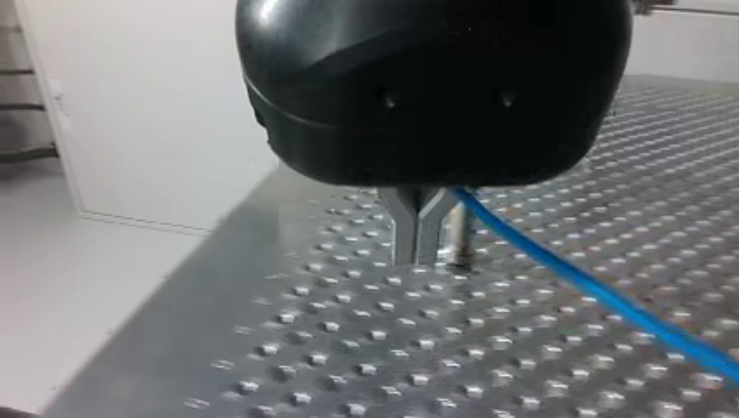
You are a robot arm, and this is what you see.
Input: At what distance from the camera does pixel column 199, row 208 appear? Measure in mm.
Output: 1489 mm
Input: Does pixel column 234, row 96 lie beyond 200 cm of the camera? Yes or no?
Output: no
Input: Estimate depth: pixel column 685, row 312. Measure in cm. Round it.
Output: 24 cm
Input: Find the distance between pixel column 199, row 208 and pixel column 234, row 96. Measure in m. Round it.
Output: 0.36 m
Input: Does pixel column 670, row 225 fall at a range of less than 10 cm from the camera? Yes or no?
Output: no
